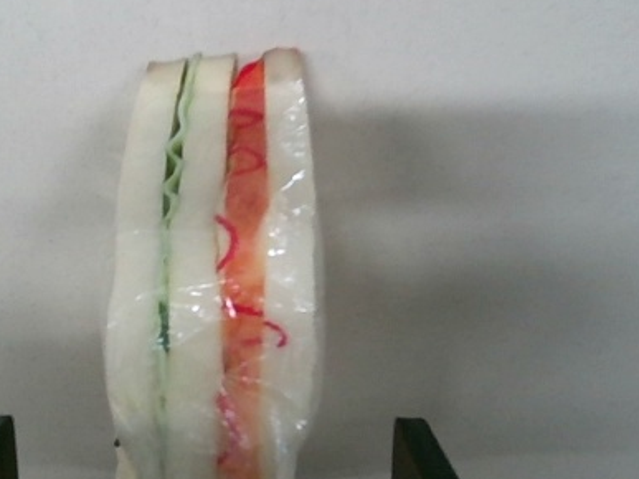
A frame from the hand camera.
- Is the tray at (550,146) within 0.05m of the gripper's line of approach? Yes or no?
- no
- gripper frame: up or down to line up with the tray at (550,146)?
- up
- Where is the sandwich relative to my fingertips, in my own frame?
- right by 0.003m; up by 0.035m; back by 0.016m
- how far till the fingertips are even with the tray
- around 0.046m
